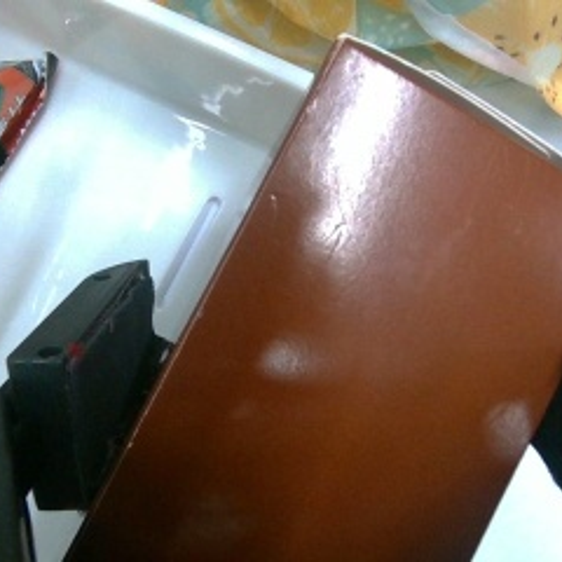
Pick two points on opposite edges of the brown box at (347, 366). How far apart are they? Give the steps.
Real size ≈ 5.0 cm
Opposite edges: (206, 293), (522, 458)
Apparent size = √((522 − 206)² + (458 − 293)²) = 356 px
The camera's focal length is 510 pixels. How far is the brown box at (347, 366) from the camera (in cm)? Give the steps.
Depth = focal length × real size / apparent size = 510 × 5.0 / 356 = 7.2 cm
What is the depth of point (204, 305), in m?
0.066
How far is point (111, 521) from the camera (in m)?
0.067
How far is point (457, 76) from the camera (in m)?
0.148
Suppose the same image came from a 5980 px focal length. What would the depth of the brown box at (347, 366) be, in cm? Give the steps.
Depth = focal length × real size / apparent size = 5980 × 5.0 / 356 = 84.0 cm
